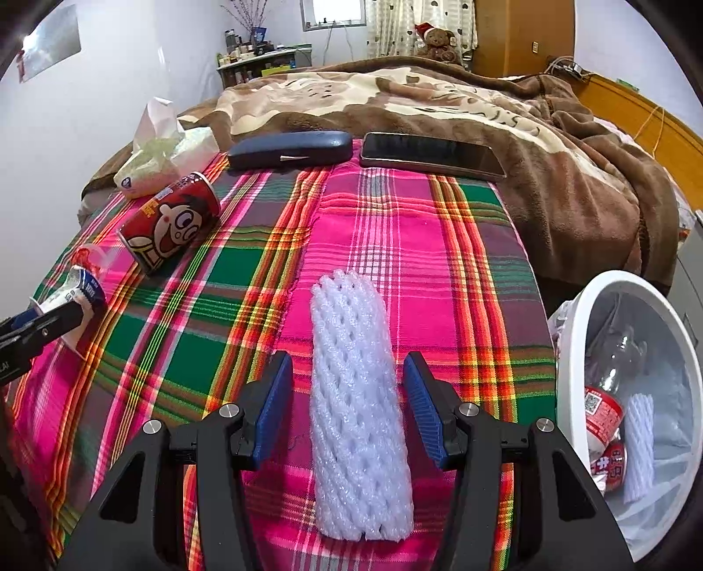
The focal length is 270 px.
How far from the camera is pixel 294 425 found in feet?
0.371

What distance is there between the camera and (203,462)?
5.3 centimetres

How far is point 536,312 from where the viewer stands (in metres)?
0.139

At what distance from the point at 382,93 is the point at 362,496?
0.990m

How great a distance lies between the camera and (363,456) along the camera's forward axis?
77 millimetres

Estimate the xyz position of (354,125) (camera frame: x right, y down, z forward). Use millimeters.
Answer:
(18, -286, 403)

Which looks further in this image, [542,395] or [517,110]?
[517,110]

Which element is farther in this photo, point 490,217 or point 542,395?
point 490,217

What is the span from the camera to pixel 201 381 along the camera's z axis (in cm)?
12.8

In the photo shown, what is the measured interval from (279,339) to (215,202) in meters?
0.136

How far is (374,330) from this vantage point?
10.9cm

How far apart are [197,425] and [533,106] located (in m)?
1.402

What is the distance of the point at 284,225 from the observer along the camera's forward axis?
203 millimetres

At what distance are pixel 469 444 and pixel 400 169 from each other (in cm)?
25.1

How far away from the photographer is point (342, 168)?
24.9 cm

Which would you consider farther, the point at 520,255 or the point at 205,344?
the point at 520,255

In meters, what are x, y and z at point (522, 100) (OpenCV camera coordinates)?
(0.839, -0.901, 0.824)

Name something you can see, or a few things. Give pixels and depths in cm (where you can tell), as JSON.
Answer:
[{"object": "brown blanket", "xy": [440, 101], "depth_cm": 63.1}, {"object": "carton", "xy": [81, 290]}, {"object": "white trash bin", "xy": [633, 395]}, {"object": "white foam net sleeve", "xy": [358, 395]}]
